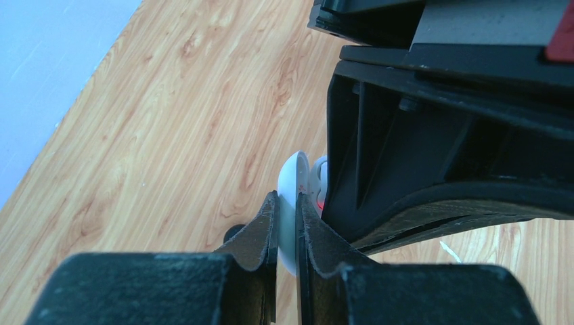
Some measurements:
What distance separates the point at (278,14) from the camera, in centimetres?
47.4 centimetres

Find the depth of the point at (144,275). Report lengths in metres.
0.033 metres

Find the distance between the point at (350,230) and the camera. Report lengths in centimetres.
11.4 centimetres

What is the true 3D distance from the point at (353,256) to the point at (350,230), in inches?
1.5 inches

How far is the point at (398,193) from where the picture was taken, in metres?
0.091 metres

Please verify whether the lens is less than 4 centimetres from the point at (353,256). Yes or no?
no

